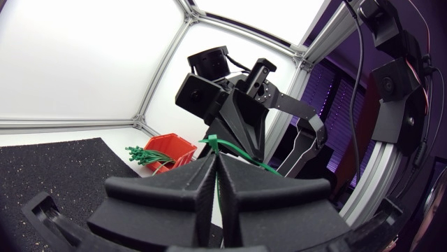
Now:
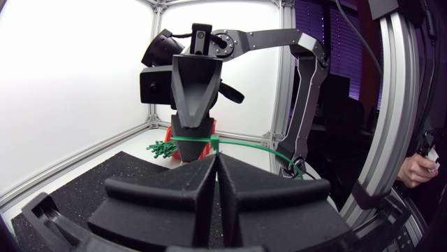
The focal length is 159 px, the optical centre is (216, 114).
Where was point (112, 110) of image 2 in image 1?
[107, 94]
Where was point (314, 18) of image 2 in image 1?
[323, 83]
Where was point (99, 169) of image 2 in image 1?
[74, 146]
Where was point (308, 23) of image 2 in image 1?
[315, 86]
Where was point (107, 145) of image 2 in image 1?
[87, 125]
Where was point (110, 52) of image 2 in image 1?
[128, 40]
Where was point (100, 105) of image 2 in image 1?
[98, 85]
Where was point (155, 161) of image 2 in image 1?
[128, 163]
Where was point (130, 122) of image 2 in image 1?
[117, 112]
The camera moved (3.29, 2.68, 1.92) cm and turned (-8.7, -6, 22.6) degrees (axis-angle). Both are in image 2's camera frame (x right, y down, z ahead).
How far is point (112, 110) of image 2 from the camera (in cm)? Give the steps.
In image 1: (107, 94)
Lens distortion: too large to triangulate
Estimated depth ≈ 64.5 cm
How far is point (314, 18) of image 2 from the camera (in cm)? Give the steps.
In image 1: (323, 83)
Lens distortion: too large to triangulate
Estimated depth ≈ 192.4 cm
